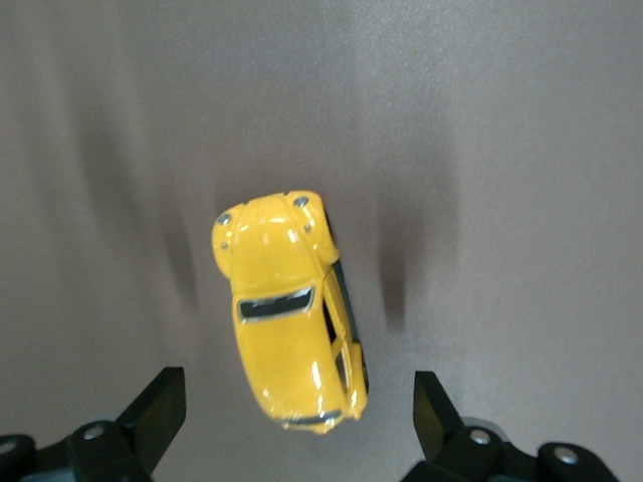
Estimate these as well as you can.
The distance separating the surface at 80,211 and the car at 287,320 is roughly 110 millimetres.
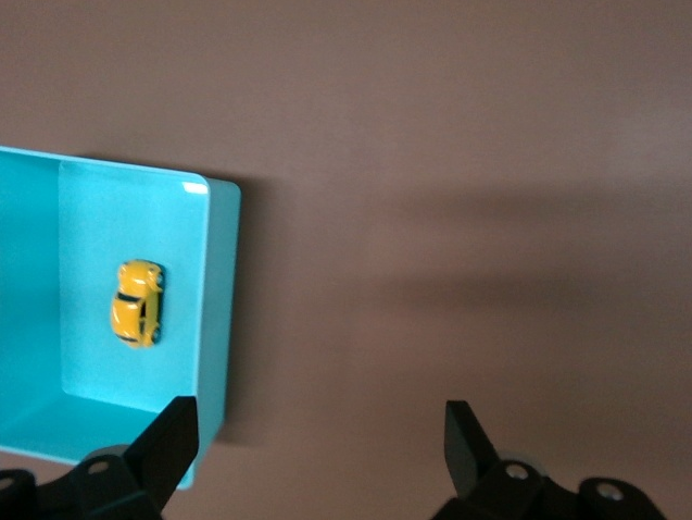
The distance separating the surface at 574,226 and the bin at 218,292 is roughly 374 millimetres.
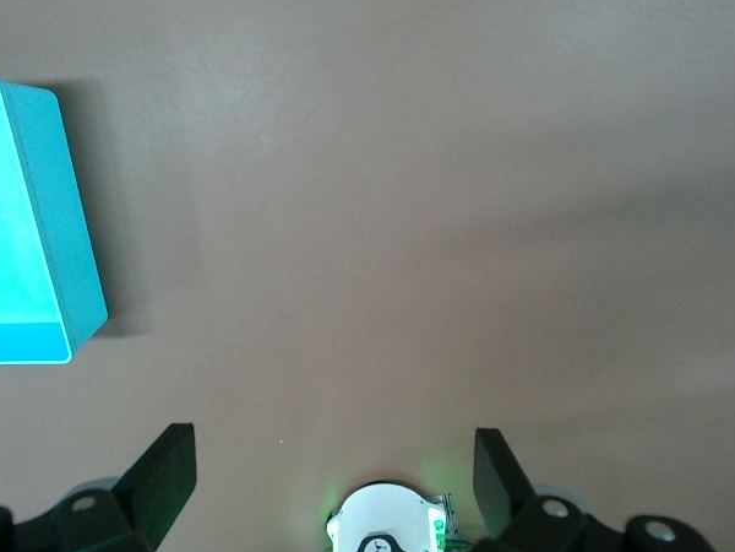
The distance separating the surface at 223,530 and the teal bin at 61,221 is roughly 542 millimetres.
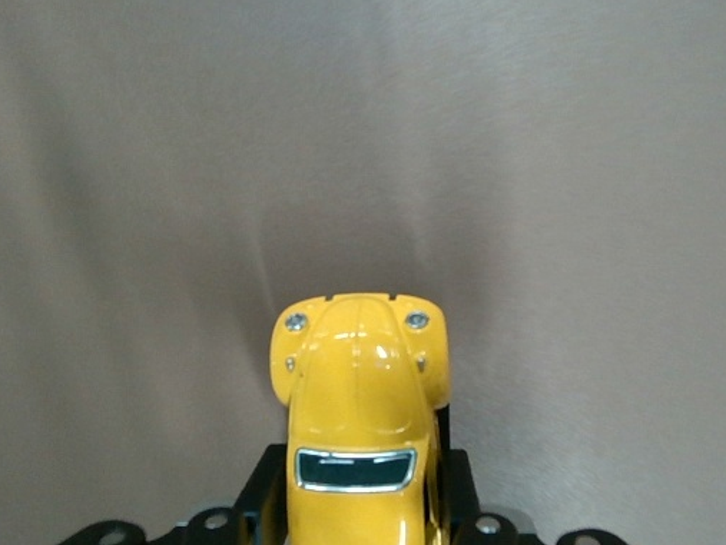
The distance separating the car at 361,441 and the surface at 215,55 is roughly 118 millimetres.
